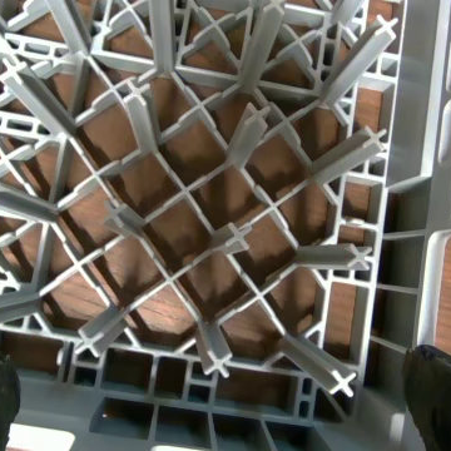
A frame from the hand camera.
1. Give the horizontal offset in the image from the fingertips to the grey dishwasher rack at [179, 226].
Should be 0.017 m to the left.
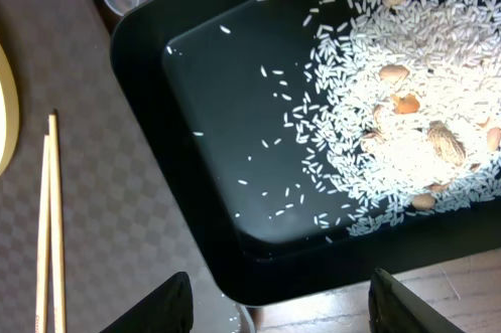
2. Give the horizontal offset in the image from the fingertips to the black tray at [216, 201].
Should be 0.042 m to the left.
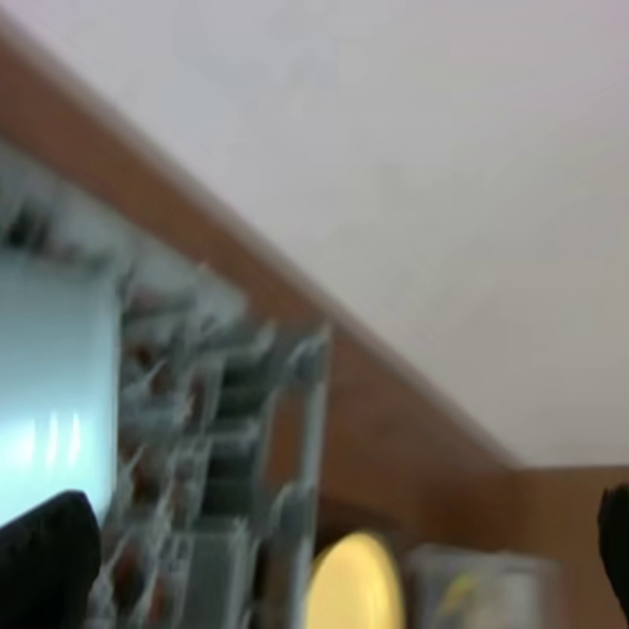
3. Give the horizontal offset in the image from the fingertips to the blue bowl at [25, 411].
Should be 0.106 m to the left.
